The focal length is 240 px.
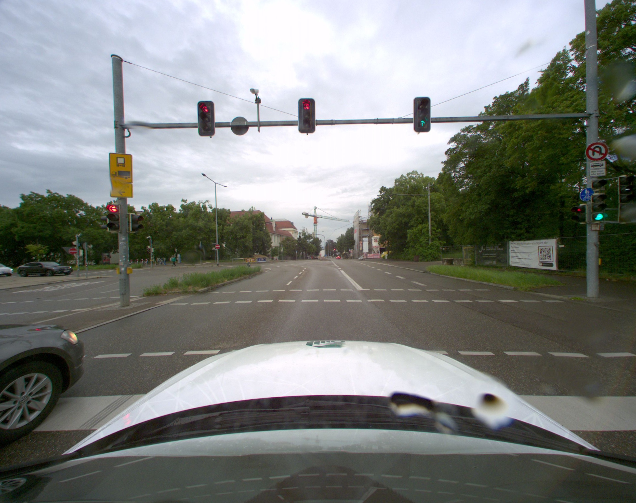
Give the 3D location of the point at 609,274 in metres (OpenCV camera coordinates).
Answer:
(13.35, 1.10, 11.08)

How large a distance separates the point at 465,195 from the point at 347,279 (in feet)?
41.3

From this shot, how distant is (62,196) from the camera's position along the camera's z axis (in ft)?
139

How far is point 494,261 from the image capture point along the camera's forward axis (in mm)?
18275

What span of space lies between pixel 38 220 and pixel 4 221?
3859 mm

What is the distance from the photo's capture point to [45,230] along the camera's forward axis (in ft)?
130

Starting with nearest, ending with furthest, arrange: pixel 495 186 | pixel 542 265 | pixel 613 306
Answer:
pixel 613 306 < pixel 542 265 < pixel 495 186

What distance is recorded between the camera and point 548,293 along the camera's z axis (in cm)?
853

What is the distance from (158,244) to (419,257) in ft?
164

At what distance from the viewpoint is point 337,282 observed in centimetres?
1184

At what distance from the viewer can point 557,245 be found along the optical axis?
1329 cm

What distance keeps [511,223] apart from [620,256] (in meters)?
6.33

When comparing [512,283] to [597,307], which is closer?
[597,307]

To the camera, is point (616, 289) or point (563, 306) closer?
point (563, 306)

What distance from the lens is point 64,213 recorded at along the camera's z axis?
41.1 meters

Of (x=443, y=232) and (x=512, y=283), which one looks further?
(x=443, y=232)

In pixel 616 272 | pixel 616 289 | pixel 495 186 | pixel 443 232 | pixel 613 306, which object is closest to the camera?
pixel 613 306

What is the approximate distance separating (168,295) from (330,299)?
22.1 feet

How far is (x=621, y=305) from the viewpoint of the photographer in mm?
6471

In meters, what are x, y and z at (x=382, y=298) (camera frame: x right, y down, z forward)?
(1.97, 1.56, 7.78)

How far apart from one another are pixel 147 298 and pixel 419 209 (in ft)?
116

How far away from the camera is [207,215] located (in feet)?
167

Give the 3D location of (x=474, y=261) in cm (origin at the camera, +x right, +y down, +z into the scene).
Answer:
(1304, 94, 2046)
